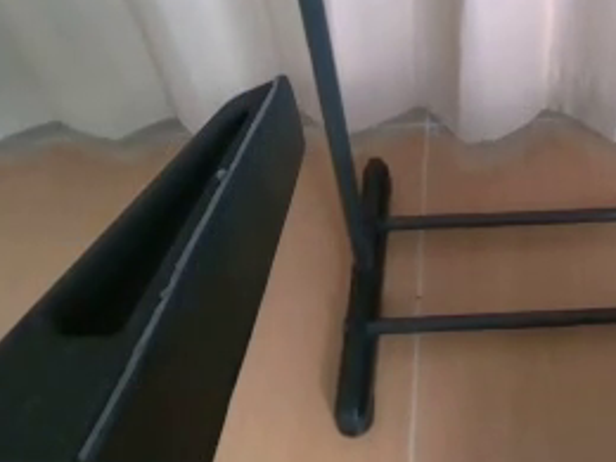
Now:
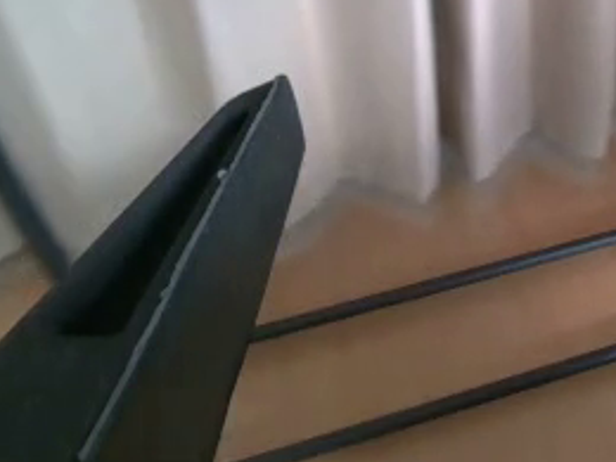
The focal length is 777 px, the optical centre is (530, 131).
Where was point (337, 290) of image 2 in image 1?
[528, 201]
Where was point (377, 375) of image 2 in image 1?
[553, 278]
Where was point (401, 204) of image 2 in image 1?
[596, 140]
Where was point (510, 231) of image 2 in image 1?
out of view
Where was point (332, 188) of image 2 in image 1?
[540, 111]
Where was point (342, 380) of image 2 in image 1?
[522, 275]
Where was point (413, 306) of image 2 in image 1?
[593, 229]
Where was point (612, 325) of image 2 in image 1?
out of view
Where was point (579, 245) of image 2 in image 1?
out of view
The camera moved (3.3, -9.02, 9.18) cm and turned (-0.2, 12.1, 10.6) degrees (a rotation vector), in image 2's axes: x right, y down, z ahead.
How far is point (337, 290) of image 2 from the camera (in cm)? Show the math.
Same point in image 1: (528, 201)
Lens distortion: small
With the camera's turn undone = (528, 201) rotated by (0.2, -12.1, -10.6) degrees = (375, 214)
Disparity in y = 214 - 290 = -76 px
Pixels from centre = 214 - 131 = 83 px
Depth = (focal length * move down - pixels from centre * move ahead) / disparity = (777 * (-9.02) - 83 * 9.18) / (-76) = (-7008.54 - 761.94) / (-76) = -7770.48 / (-76) = 102.2 cm
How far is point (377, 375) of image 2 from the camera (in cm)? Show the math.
Same point in image 1: (553, 278)
Lens distortion: small
With the camera's turn undone = (553, 278) rotated by (0.2, -12.1, -10.6) degrees = (415, 285)
Disparity in y = 285 - 375 = -90 px
Pixels from centre = 285 - 131 = 154 px
Depth = (focal length * move down - pixels from centre * move ahead) / disparity = (777 * (-9.02) - 154 * 9.18) / (-90) = (-7008.54 - 1413.72) / (-90) = -8422.26 / (-90) = 93.6 cm
